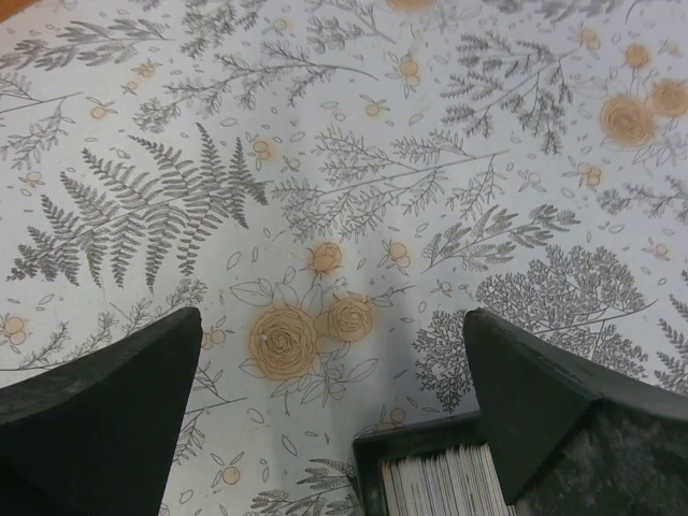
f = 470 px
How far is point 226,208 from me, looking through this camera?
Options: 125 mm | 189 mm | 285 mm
285 mm
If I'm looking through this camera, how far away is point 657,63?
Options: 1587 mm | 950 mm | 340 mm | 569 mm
340 mm
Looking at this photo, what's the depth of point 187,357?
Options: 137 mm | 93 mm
137 mm
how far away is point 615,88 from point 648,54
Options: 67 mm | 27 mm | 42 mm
42 mm
